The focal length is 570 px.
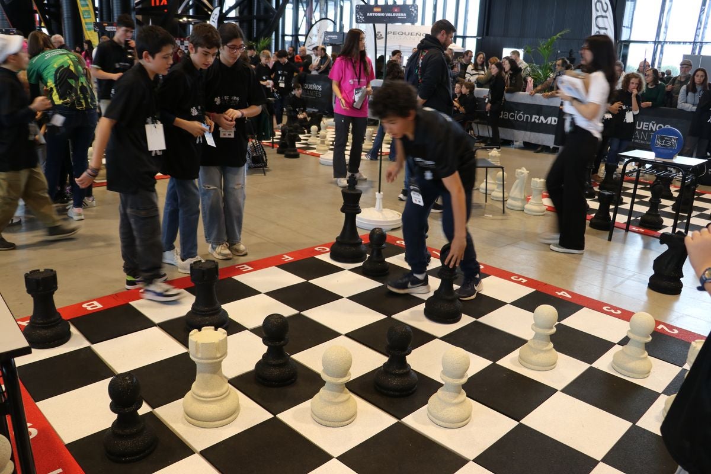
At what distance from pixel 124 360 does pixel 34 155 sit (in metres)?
1.79

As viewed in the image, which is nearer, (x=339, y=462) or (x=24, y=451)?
(x=24, y=451)

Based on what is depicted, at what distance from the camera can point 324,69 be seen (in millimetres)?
11477

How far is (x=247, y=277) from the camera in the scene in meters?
3.27

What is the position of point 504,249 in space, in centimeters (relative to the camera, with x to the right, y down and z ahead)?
(105, 9, 402)

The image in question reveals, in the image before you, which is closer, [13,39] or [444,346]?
[444,346]

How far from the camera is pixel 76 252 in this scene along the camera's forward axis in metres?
3.58

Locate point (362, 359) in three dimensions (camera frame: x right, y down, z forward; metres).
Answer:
(0.03, 0.52, 2.43)

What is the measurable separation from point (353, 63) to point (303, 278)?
2.56 metres

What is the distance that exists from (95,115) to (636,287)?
12.5 feet

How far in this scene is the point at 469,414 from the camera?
2.00 m

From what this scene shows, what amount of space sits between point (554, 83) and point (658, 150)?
16.6ft

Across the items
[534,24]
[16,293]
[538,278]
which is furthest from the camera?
[534,24]

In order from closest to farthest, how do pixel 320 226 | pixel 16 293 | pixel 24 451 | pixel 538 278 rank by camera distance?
pixel 24 451
pixel 16 293
pixel 538 278
pixel 320 226

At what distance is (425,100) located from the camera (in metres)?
4.49

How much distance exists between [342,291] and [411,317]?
1.51 ft

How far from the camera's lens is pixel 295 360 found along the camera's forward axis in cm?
239

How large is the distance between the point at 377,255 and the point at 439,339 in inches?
34.5

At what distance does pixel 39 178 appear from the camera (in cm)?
354

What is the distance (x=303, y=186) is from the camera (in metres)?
5.68

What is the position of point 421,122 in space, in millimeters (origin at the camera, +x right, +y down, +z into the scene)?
(288, -499, 2496)

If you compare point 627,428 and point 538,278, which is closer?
point 627,428

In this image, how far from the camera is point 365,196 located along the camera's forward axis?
209 inches
